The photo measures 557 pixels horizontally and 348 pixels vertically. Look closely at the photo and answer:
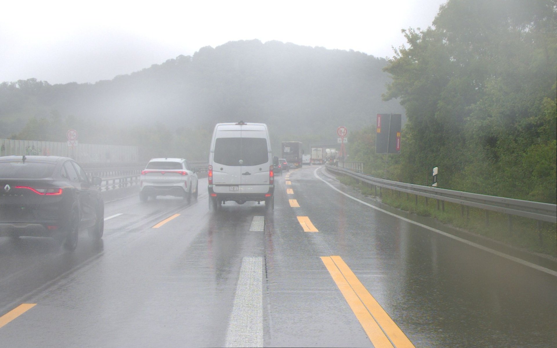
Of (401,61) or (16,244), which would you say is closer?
(16,244)

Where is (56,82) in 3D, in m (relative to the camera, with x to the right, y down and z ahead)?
(-14.80, -5.86, 66.78)

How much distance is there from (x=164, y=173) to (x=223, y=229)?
21.3ft

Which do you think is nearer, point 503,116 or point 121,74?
point 503,116

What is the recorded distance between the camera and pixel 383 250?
2696 inches

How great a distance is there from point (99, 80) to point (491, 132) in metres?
35.0

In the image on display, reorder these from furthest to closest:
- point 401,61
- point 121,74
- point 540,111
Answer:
point 121,74, point 401,61, point 540,111

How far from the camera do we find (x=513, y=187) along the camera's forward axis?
32.3 meters

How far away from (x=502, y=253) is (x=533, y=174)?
15942 mm

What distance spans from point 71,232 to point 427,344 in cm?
827

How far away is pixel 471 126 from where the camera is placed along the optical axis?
147ft

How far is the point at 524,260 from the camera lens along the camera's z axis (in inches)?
596

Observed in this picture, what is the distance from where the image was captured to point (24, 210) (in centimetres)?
1469

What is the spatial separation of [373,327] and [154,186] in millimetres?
26111

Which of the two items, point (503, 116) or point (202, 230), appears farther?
point (503, 116)

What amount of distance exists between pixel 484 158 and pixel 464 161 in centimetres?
448

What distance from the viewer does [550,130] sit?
99.6ft

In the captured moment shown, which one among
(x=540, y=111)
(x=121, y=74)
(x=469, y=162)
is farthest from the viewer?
(x=121, y=74)

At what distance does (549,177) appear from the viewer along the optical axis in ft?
98.9

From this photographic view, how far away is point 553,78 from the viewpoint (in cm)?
3212

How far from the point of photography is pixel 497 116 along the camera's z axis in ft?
132

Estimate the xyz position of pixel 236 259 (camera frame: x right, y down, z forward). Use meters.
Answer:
(-1.15, 2.53, 28.52)

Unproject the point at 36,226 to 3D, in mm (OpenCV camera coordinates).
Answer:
(-3531, 820, 14623)
